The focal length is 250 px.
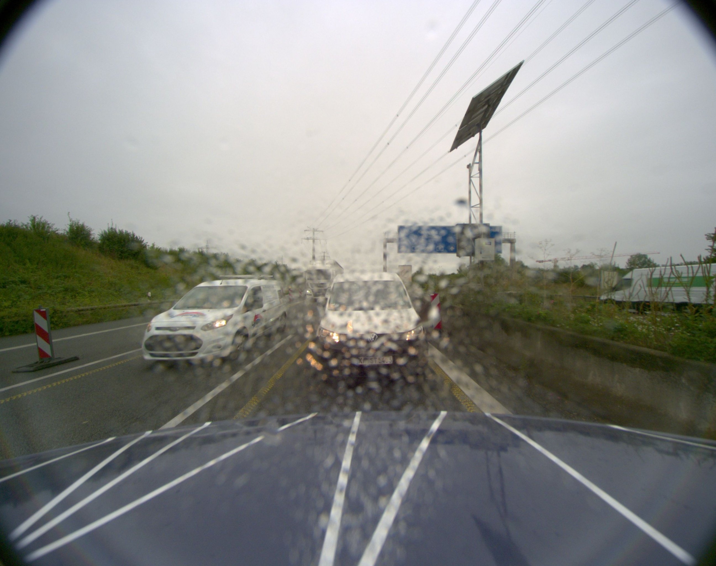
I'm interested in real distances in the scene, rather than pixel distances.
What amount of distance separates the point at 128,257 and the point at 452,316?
30.8 metres

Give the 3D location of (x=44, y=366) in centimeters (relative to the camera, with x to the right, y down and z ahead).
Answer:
(-640, 163, 511)

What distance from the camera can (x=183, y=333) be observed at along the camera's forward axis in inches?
184

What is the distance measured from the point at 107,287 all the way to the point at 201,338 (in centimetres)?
2051

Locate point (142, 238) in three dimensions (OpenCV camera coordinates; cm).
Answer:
(-2214, -483, 2566)

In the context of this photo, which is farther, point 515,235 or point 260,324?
point 515,235

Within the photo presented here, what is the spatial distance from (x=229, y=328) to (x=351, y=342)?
9.94 ft

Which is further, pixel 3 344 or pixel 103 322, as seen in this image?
pixel 103 322

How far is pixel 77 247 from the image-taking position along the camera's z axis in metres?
21.4

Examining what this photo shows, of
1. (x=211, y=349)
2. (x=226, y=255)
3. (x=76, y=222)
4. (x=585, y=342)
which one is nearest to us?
(x=585, y=342)

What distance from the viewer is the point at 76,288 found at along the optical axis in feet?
50.9

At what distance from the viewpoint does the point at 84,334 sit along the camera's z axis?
9617 millimetres

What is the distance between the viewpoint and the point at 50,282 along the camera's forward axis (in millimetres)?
15076

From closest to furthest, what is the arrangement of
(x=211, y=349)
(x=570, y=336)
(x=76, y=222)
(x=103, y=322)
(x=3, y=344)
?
(x=570, y=336), (x=211, y=349), (x=3, y=344), (x=103, y=322), (x=76, y=222)

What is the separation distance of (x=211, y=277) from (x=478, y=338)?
3566 centimetres

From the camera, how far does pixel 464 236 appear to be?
8.42m

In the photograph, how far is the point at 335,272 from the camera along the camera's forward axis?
23.0 metres

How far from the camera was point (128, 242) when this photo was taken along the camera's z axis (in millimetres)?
24843

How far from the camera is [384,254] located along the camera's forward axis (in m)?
39.2

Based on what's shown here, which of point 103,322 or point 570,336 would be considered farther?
point 103,322

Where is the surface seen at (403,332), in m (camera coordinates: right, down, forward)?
(0.67, 0.71, 3.78)

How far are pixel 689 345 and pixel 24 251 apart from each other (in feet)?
93.7

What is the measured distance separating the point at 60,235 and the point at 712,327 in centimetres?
3761
